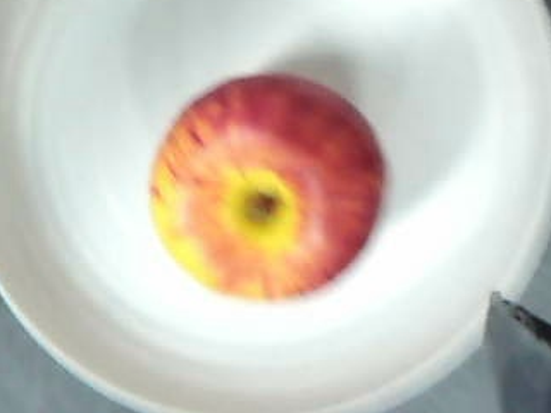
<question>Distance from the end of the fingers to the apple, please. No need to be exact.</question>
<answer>8 cm</answer>
